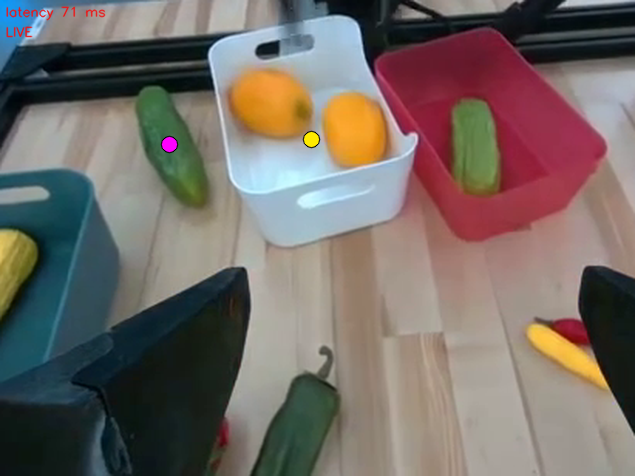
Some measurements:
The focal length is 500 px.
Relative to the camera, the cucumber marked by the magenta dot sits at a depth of 43.8 cm.
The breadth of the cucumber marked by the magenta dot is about 4.3 cm.
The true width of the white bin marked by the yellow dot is 15.2 cm.
